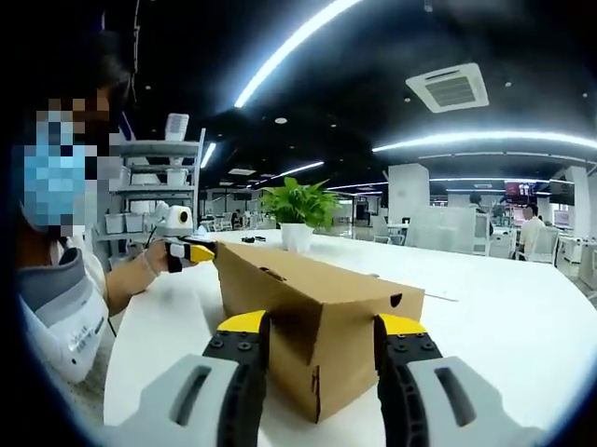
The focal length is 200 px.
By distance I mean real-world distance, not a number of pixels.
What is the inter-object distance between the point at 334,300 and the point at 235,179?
594.0 centimetres

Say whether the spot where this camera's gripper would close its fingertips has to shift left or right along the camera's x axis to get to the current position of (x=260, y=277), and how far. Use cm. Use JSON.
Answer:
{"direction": "left", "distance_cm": 5.4}

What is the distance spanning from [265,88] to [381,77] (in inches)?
61.48

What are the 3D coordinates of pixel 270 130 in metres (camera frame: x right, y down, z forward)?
(-0.883, -1.916, 3.509)

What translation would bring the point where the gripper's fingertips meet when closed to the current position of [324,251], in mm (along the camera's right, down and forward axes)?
(30, 60, 767)

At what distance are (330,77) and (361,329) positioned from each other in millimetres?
2690

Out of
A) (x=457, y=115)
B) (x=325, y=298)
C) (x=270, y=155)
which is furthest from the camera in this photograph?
(x=270, y=155)

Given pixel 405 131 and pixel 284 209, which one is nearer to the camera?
pixel 284 209

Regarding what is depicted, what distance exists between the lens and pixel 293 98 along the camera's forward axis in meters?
2.450

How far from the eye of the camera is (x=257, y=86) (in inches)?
77.81

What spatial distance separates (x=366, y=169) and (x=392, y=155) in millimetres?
984

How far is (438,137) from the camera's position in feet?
9.499

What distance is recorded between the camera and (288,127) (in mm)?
3382

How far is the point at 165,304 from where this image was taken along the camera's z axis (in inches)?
10.93

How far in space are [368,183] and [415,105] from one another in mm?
3117

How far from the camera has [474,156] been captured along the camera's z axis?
3458mm

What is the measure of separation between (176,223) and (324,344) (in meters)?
0.370

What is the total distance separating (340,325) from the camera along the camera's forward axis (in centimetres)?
9.9

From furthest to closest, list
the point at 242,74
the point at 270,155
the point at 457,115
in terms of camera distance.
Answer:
the point at 270,155 → the point at 457,115 → the point at 242,74

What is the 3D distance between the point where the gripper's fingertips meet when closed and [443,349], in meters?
0.199

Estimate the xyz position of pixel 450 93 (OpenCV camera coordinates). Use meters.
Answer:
(1.640, -1.624, 1.531)

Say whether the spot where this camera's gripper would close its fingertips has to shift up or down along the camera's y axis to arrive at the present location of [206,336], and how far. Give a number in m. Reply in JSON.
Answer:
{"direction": "down", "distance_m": 0.102}

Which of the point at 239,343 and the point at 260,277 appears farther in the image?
the point at 260,277

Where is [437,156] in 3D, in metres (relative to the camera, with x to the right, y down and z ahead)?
(3.101, -1.782, 4.070)

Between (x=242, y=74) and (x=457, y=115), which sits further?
(x=457, y=115)

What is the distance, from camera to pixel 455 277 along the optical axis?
45.7 centimetres

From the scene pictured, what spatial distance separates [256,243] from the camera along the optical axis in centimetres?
110.1
